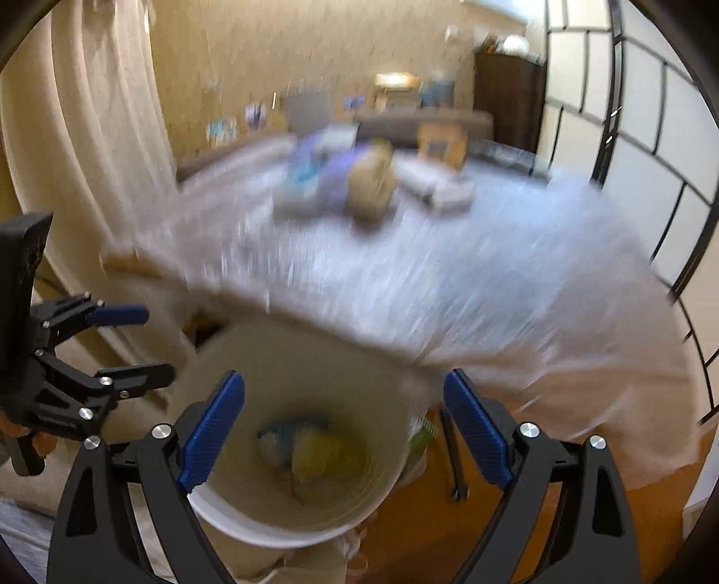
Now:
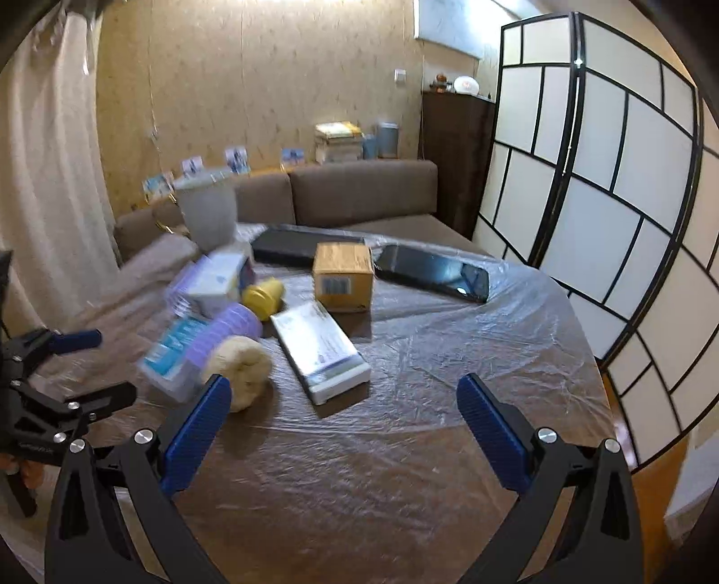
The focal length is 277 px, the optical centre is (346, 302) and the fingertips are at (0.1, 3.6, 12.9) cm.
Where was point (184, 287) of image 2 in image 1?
[305, 147]
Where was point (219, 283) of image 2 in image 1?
[341, 140]
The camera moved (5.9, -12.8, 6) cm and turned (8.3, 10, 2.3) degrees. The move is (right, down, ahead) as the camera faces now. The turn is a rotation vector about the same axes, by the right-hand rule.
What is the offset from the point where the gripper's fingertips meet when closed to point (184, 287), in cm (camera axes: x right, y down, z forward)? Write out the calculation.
Match in image 1: (305, 147)
Lens distortion: too large to triangulate
Estimated depth ~ 25.1 cm
Right of the camera ~ -16.8 cm
Down from the camera ~ -1.5 cm
From the fingertips = (right, down, depth) - fingertips = (-16.8, -1.5, 25.1) - (0.1, 3.6, 12.9) = (-16.9, -5.1, 12.2) cm
If I closed now, would that point be between the fingertips? no
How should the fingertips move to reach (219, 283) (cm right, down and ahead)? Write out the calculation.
Match in image 1: (341, 140)
Lens distortion: too large to triangulate
Estimated depth ~ 24.6 cm
Right of the camera ~ -12.2 cm
Down from the camera ~ -1.8 cm
From the fingertips = (right, down, depth) - fingertips = (-12.2, -1.8, 24.6) - (0.1, 3.6, 12.9) = (-12.3, -5.4, 11.7) cm
If I closed now, would that point be between the fingertips? no
